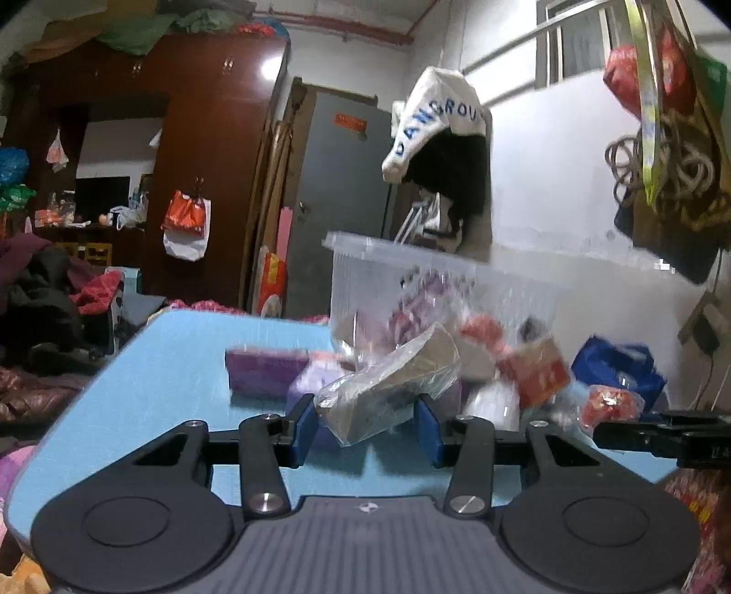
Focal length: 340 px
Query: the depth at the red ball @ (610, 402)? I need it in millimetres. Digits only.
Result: 190
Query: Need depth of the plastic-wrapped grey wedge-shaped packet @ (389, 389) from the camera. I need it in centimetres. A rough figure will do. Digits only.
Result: 14
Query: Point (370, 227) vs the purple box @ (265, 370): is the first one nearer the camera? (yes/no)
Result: No.
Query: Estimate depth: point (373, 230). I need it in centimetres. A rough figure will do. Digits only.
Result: 278
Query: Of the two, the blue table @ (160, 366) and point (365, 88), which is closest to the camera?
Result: blue table @ (160, 366)
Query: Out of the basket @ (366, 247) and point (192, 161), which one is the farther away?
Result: point (192, 161)
